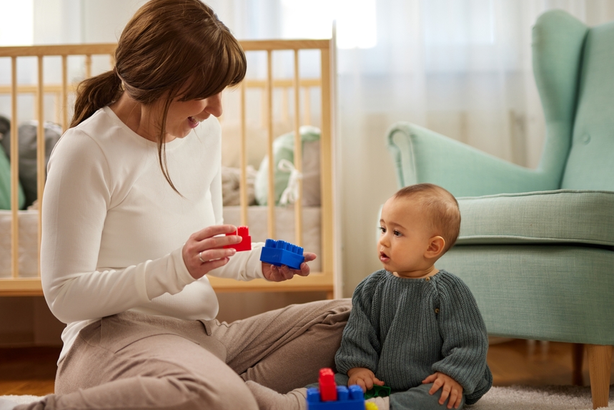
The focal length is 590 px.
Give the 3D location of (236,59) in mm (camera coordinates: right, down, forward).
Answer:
(-111, -229, 941)

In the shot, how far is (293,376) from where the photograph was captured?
107 centimetres

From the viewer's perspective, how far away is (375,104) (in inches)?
91.7

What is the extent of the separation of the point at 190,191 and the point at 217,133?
0.15 m

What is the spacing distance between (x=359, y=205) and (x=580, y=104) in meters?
0.86

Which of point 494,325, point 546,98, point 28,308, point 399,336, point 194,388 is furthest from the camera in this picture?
point 28,308

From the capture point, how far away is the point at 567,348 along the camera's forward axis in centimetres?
189

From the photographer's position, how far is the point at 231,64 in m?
0.93

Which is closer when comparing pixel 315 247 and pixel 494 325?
pixel 494 325

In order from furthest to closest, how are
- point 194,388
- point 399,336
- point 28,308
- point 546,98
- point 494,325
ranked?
point 28,308
point 546,98
point 494,325
point 399,336
point 194,388

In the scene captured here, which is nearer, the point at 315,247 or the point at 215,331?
the point at 215,331

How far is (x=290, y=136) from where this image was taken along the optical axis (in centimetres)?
202

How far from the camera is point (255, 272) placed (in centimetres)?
109

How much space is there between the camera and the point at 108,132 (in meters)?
0.96

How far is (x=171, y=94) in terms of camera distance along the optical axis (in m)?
0.92

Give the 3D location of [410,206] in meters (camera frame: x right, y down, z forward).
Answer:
(0.18, 0.00, 1.05)

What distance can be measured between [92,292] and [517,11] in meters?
2.01

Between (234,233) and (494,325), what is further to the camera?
(494,325)

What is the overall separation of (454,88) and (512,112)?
25 centimetres

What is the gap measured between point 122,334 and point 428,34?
1801 mm

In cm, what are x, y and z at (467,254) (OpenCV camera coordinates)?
(35, 11, 127)

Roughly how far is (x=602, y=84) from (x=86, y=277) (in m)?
1.54

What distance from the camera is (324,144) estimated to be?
5.81 feet
